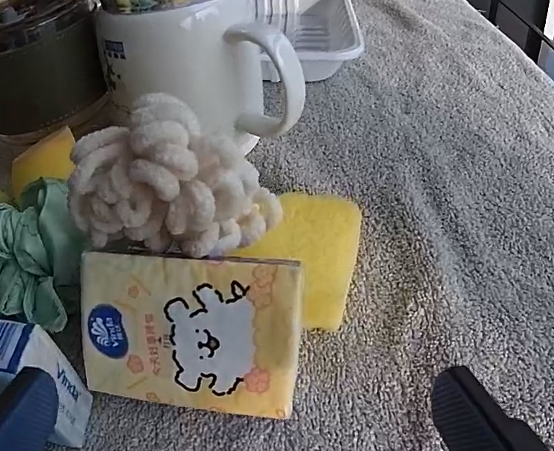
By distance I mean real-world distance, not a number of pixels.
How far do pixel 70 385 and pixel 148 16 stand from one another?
161 millimetres

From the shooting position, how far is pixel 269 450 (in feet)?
0.475

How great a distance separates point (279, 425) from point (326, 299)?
49 millimetres

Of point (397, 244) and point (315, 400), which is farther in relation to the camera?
point (397, 244)

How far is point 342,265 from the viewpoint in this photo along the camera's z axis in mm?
172

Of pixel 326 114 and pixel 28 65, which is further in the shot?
pixel 326 114

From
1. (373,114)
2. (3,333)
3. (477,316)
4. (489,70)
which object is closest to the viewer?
(3,333)

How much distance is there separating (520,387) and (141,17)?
0.228 metres

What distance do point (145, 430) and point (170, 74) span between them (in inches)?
6.22

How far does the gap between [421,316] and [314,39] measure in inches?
11.02

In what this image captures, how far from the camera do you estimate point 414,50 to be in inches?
14.31

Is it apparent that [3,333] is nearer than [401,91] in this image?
Yes

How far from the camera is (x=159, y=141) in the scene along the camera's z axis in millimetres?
117

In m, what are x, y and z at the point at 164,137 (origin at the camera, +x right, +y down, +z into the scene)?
(-0.030, -0.024, 0.117)

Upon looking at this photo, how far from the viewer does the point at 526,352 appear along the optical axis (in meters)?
0.163

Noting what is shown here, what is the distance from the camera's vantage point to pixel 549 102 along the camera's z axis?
0.305 metres

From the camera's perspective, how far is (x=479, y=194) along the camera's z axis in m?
0.232

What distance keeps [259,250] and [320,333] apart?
0.041 m

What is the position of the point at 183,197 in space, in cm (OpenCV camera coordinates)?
(-2.6, -0.8, 12.5)

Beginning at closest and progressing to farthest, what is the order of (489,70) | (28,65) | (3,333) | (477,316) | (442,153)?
(3,333), (477,316), (28,65), (442,153), (489,70)

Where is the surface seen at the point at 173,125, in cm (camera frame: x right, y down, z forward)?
(-2.7, -2.7, 11.8)

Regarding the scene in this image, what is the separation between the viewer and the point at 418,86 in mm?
316

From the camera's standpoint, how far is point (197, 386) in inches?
5.53
